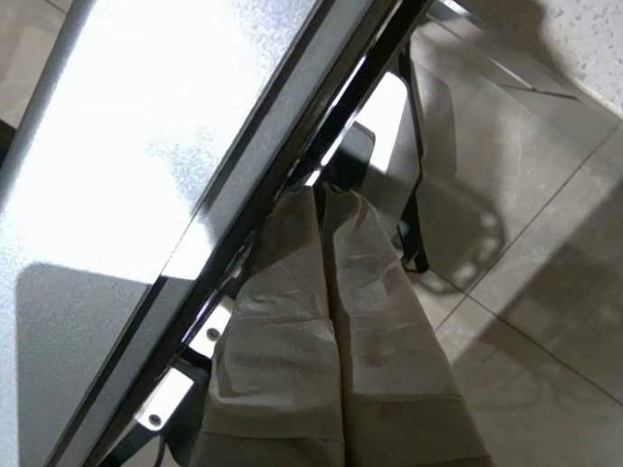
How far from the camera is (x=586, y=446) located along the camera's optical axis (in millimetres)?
1330

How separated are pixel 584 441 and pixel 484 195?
610mm

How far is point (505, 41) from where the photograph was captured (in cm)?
31.6

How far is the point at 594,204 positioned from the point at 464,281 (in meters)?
0.287

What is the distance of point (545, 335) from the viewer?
126.4 centimetres

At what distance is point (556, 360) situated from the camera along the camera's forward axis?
127.9cm

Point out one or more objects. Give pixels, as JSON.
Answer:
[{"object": "door", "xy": [115, 183]}]

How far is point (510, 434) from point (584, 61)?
120.7 centimetres

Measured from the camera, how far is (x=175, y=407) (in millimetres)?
458

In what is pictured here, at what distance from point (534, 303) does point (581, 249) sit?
0.473ft

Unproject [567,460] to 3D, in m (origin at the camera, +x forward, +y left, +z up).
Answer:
(1.345, -0.572, -0.511)

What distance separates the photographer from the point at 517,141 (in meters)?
1.151

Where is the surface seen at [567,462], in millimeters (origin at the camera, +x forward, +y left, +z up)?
(1347, -572, -516)

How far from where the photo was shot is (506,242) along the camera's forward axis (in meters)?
1.212

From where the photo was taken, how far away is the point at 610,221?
117.0 cm
